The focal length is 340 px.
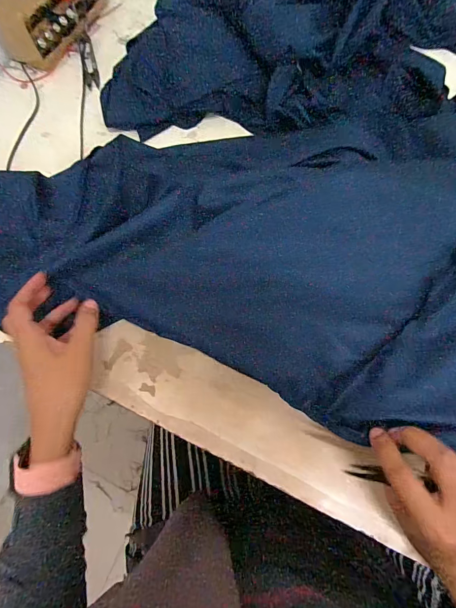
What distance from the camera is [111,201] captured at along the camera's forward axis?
0.400m

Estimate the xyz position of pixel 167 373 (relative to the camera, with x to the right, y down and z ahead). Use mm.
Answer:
(-66, 76, 378)

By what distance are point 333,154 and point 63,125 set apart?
0.387 metres

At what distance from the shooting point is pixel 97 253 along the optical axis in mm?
383

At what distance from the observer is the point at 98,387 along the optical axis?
37.8cm

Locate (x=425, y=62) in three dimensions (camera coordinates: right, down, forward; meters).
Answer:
(0.263, -0.320, 0.434)

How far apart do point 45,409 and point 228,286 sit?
21.3 centimetres

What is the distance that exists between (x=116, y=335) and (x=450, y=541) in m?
0.343

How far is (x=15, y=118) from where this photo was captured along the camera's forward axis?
49.1 cm

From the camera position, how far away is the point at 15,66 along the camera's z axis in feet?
1.696

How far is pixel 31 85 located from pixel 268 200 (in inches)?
16.57

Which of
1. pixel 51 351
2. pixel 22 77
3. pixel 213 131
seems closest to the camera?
pixel 51 351

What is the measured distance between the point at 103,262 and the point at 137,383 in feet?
0.455

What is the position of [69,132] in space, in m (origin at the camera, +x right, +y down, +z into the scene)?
(-0.229, -0.249, 0.486)

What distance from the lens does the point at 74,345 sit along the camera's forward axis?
1.063ft

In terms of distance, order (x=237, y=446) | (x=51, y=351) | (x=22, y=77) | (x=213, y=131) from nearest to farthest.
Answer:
1. (x=51, y=351)
2. (x=237, y=446)
3. (x=213, y=131)
4. (x=22, y=77)

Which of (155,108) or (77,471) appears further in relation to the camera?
(155,108)

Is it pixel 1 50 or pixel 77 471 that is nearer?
pixel 77 471

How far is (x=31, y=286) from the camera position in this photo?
343mm

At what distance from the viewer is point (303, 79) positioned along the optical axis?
1.401 feet

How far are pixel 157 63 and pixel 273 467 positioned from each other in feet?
1.770

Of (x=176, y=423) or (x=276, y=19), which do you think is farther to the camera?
(x=276, y=19)

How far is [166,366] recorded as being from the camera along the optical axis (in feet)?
1.253
